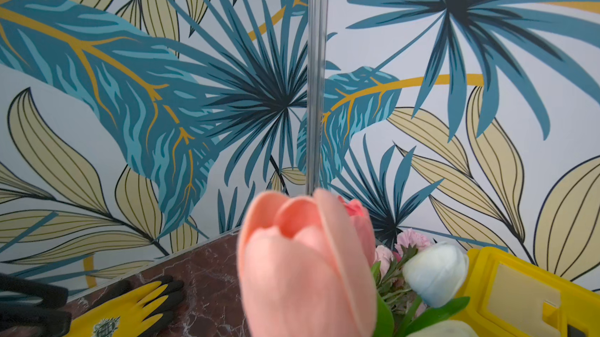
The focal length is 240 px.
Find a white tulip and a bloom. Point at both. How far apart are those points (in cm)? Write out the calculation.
White tulip: at (434, 273), depth ≈ 15.8 cm
Bloom: at (411, 237), depth ≈ 42.7 cm
Difference across the image ≈ 8.9 cm
Depth difference = 42.7 - 15.8 = 26.9 cm
Straight-line distance = √(difference across the image² + depth difference²) = √(8.9² + 26.9²) = 28.3 cm
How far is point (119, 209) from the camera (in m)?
0.498
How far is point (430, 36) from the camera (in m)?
0.410
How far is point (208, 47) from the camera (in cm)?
46.8
